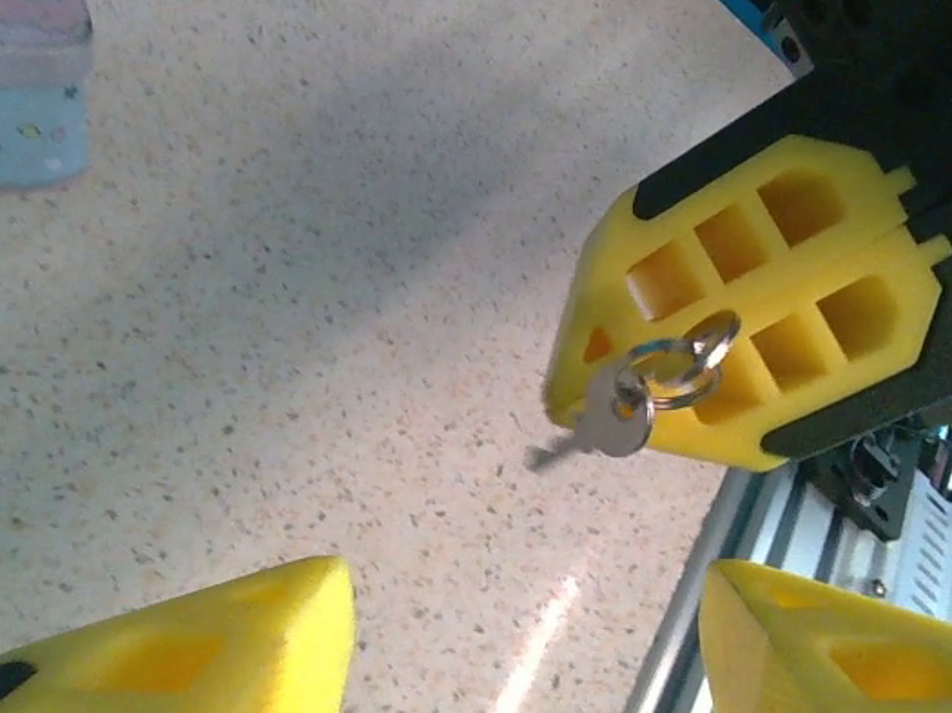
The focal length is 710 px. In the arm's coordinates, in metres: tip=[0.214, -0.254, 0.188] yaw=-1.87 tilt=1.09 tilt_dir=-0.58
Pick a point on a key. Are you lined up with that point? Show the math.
Key: pixel (612, 421)
Going straight down, the gripper lands at: (271, 688)
Offset right in the picture ≈ 0.013 m
Offset up in the picture ≈ 0.026 m
Picture right, in the arm's axes = (cos(yaw), sin(yaw)) = (cos(-1.87), sin(-1.87)) = (-0.295, -0.956)
Picture up, in the arm's axes = (-sin(yaw), cos(yaw)) = (0.956, -0.295)
Move = offset right × picture right + offset up × picture up = 0.013 × (-0.295, -0.956) + 0.026 × (0.956, -0.295) = (0.021, -0.020) m
Target = tip + move = (0.214, -0.254) + (0.021, -0.020) = (0.235, -0.274) m
Length of the move = √(0.021² + (-0.020)²) = 0.029 m
Lined up (within 0.02 m)? 0.029 ≥ 0.02, so no
